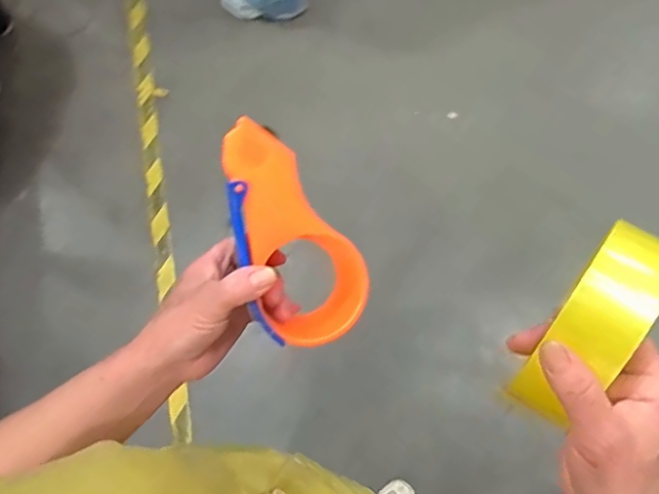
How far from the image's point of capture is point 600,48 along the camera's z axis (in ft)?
6.819

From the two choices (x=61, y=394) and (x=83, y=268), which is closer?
(x=61, y=394)

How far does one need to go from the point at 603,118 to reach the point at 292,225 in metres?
2.048

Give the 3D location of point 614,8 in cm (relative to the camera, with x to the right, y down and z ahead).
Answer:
(106.8, -89.5, 207.0)

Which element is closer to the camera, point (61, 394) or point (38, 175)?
point (61, 394)

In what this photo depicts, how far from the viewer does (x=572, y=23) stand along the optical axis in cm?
215.3

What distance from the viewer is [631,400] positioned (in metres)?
0.291

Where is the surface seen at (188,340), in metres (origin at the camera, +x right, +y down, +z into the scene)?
(-0.092, 0.061, 0.358)

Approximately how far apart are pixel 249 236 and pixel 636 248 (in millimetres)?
227

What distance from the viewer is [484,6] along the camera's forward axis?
2.247 meters

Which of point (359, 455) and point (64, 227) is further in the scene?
point (64, 227)

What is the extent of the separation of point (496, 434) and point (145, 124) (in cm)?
132.4

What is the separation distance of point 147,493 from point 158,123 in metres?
1.589

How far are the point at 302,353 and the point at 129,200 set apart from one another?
716 millimetres

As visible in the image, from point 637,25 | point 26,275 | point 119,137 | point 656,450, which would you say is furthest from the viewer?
point 637,25

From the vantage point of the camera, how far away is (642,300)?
286mm

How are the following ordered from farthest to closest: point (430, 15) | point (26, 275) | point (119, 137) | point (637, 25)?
point (430, 15) > point (637, 25) > point (119, 137) > point (26, 275)

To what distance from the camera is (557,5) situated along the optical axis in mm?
2175

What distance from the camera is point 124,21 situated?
77.03 inches

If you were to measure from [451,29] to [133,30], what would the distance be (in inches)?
49.51

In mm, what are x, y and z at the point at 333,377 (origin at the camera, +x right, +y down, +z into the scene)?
(9, 308, 1300)

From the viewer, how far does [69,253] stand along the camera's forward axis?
155.7 cm

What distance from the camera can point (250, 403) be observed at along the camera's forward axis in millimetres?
1290
